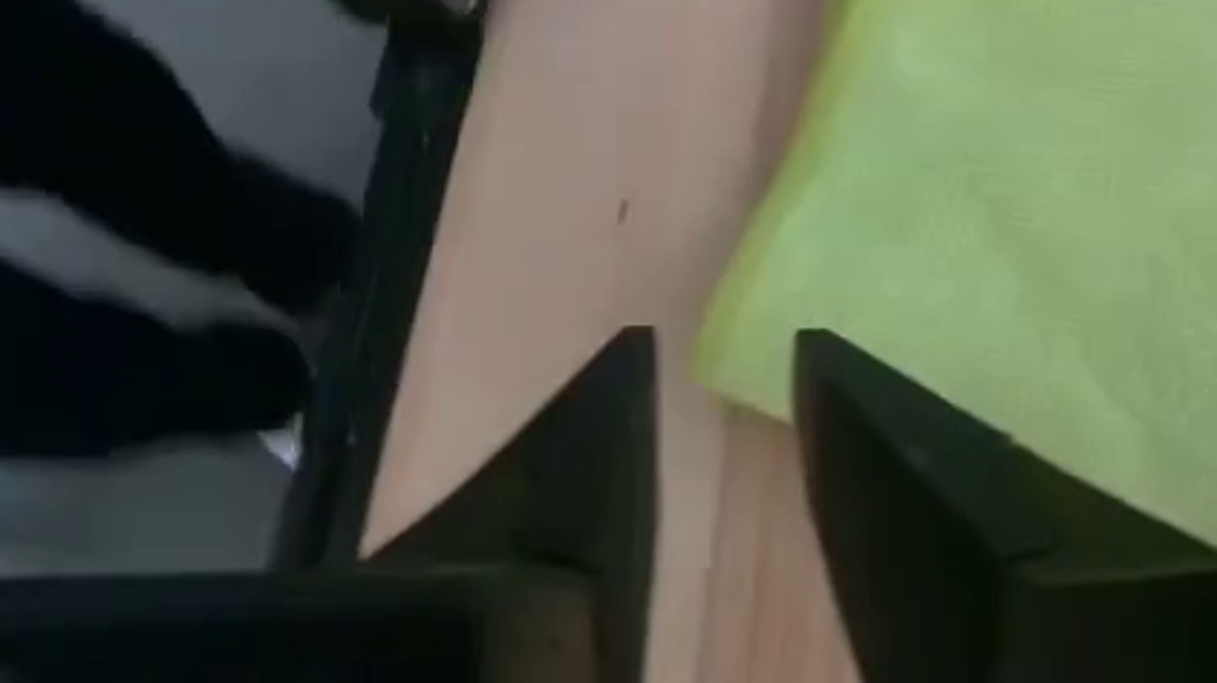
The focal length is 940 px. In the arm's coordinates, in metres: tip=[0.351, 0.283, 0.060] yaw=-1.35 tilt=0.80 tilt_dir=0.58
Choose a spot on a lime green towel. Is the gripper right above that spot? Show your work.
Lime green towel: at (1178, 197)
Spot straight below the gripper: (844, 441)
Offset right in the picture ~ 0.062 m
Offset up in the picture ~ 0.039 m
Picture right, in the arm's axes = (cos(yaw), sin(yaw)) = (cos(-1.35), sin(-1.35)) = (0.219, -0.976)
Picture up, in the arm's axes = (-sin(yaw), cos(yaw)) = (0.976, 0.219)
Move = offset right * picture right + offset up * picture up = 0.062 * (0.219, -0.976) + 0.039 * (0.976, 0.219) = (0.052, -0.052) m
Target = tip + move = (0.351, 0.283) + (0.052, -0.052) = (0.403, 0.231) m
Length of the move = sqrt(0.052**2 + (-0.052)**2) = 0.074 m
Lined up (within 0.02 m)? 0.074 >= 0.02, so no
